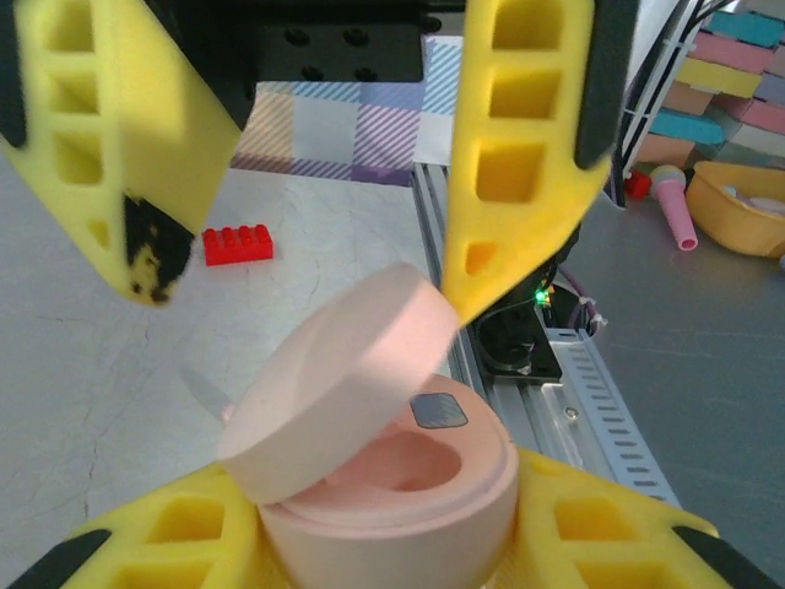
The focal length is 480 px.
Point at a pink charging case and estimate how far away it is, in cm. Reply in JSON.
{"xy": [377, 469], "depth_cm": 7.0}
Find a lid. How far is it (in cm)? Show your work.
Location: (307, 399)
Edge pixels: (237, 481), (432, 286)
Span in the image = √((432 − 237)² + (481 − 286)²) = 276 px
Actual span ≈ 3.7 cm
Depth = focal length × actual span / span in the image = 480 × 3.7 / 276 = 6.4 cm
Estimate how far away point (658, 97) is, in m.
0.63
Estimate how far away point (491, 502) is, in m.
0.06
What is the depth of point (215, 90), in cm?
12.2
